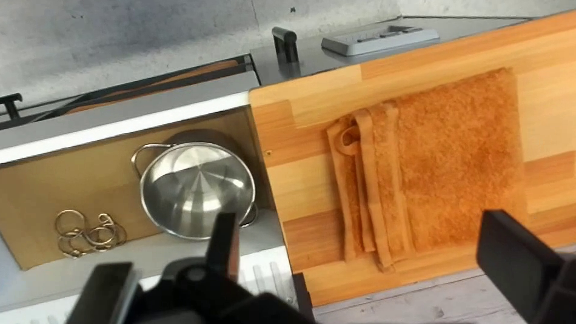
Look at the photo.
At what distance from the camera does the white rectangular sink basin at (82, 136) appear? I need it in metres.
0.428 m.
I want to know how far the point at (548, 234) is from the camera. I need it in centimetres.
The depth is 48.4 cm.
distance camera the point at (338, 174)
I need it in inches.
Approximately 17.0 in.
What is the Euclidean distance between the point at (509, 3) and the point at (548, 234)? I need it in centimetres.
It comes to 68.0 cm.
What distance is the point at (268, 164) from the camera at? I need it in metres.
The point at (268, 164) sits about 0.431 m away.
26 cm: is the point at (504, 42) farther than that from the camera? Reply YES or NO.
YES.
